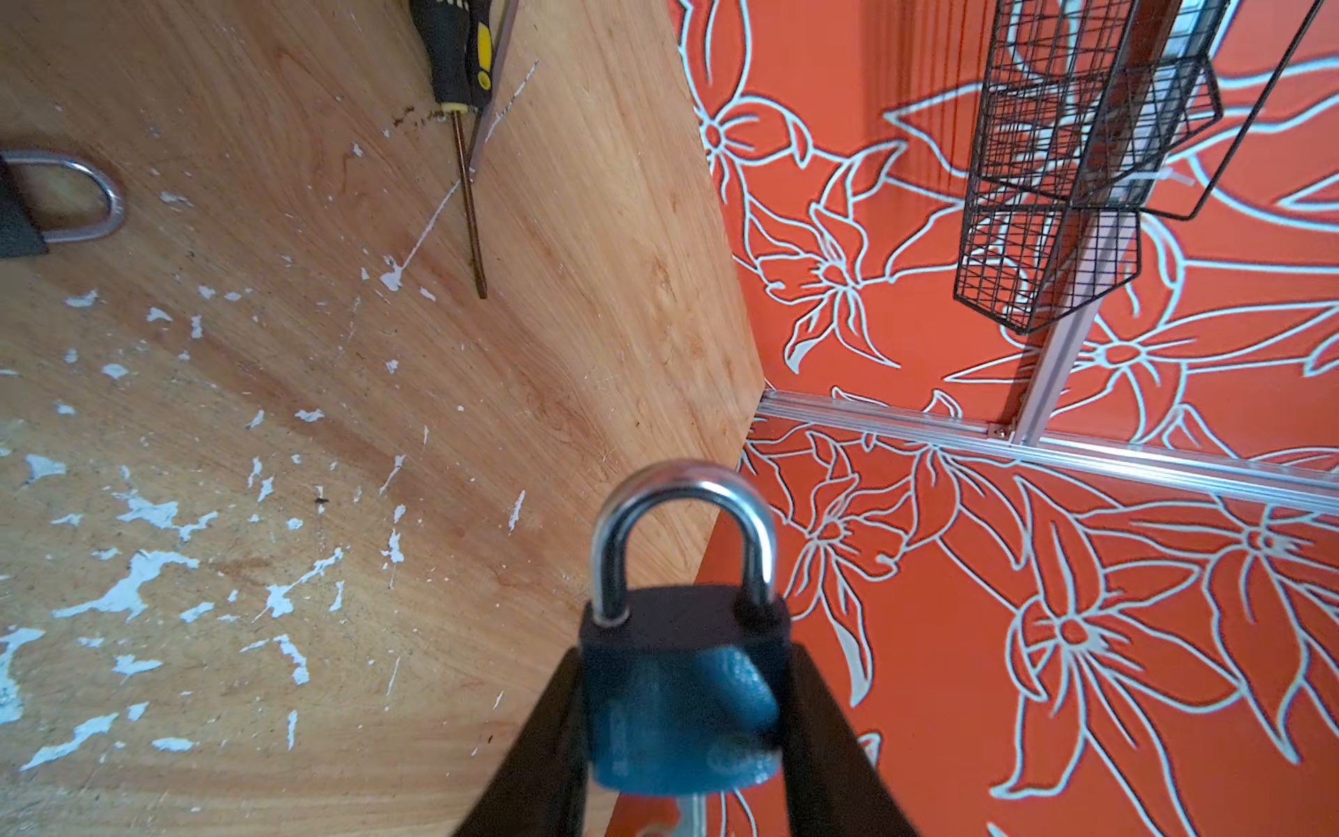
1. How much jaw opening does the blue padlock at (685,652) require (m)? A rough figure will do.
I'd put it at 0.04 meters.
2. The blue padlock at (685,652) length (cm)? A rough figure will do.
Looks like 6 centimeters.
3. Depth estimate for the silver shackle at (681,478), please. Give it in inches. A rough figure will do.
Maybe 3 inches.
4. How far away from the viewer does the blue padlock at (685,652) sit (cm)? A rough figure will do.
Somewhere near 8 centimeters.
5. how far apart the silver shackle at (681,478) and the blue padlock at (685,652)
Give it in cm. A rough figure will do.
~3 centimeters
